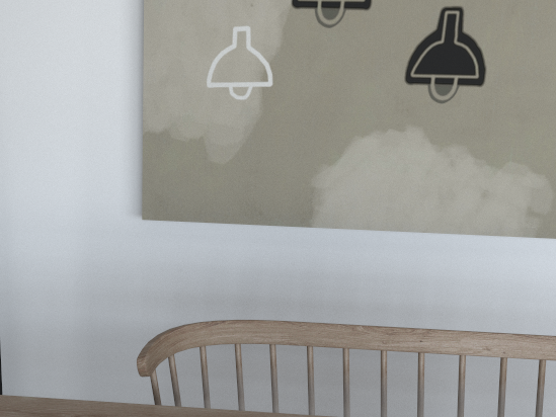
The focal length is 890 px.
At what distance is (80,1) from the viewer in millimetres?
2492

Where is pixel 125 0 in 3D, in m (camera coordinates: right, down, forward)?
(-0.43, -0.59, 2.50)

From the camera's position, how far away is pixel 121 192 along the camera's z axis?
2663 mm

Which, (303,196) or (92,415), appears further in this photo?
(303,196)

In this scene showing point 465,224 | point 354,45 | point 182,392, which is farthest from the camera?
point 182,392

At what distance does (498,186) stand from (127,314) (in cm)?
117

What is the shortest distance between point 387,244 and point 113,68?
962 mm

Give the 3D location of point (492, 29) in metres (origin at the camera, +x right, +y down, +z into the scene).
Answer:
(0.57, -0.48, 2.48)

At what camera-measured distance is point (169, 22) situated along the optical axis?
246 cm

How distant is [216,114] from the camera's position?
2.54 metres

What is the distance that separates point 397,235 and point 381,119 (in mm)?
371

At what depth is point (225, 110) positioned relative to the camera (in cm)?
254

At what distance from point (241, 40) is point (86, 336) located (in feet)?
3.47

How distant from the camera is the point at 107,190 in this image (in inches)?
105

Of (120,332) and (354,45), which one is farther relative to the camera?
(120,332)

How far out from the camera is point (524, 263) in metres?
2.75

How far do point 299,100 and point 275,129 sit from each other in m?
0.10

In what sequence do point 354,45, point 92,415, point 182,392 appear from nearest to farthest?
point 92,415
point 354,45
point 182,392

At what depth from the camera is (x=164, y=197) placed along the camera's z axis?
261 centimetres

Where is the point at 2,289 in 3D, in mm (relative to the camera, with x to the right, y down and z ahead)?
(-869, 258, 2750)

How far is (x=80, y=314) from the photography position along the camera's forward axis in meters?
2.78

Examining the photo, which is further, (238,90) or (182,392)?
(182,392)

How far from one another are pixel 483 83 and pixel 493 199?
34 cm
